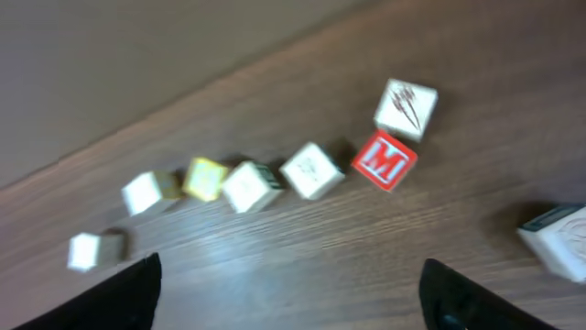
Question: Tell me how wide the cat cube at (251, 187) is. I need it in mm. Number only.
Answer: 39

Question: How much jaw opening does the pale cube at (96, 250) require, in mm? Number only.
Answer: 28

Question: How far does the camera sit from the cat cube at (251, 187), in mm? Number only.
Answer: 221

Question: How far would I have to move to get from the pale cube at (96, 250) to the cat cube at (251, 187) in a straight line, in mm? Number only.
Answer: 173

